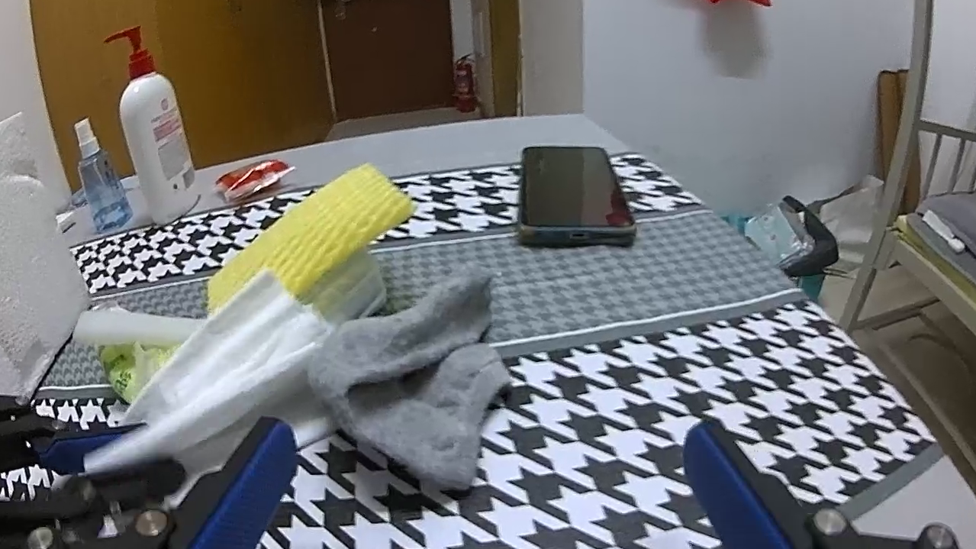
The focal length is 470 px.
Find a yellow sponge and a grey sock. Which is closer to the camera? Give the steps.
Yellow sponge: at (358, 207), depth ≈ 21.3 cm
Grey sock: at (409, 382), depth ≈ 17.4 cm
Compare the depths: 17.4 < 21.3
Closer to the camera: grey sock
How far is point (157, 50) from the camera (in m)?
1.04
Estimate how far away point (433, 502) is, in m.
0.15
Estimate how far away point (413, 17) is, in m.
3.25
